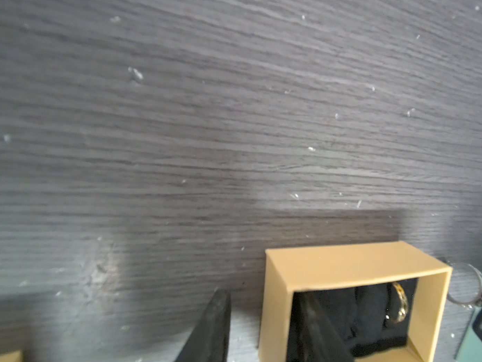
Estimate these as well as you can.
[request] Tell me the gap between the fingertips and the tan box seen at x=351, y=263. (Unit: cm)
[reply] 4
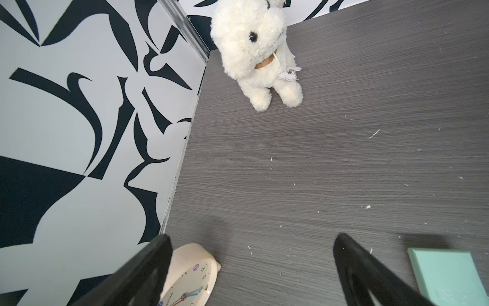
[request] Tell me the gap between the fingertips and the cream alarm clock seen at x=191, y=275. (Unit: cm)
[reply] 22
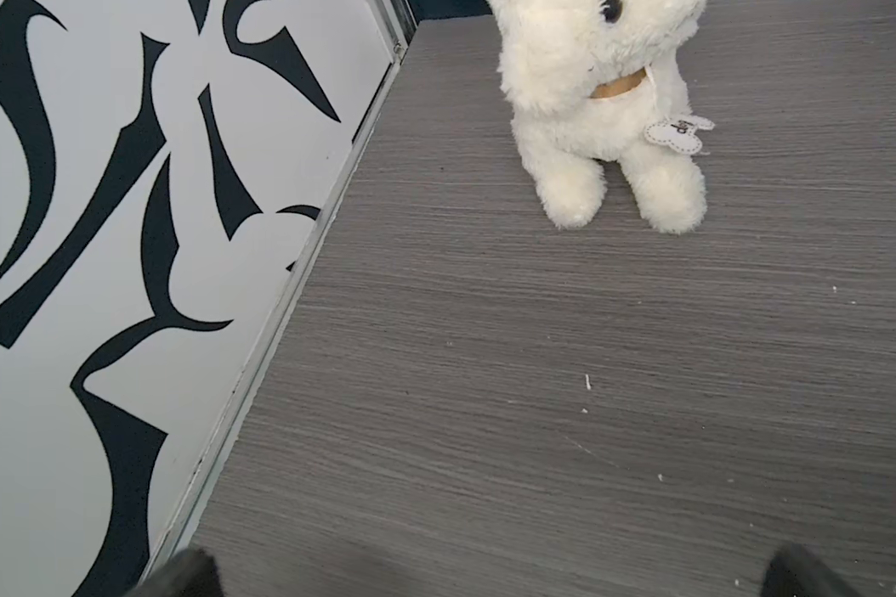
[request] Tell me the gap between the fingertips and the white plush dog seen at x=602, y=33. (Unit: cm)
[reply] 26
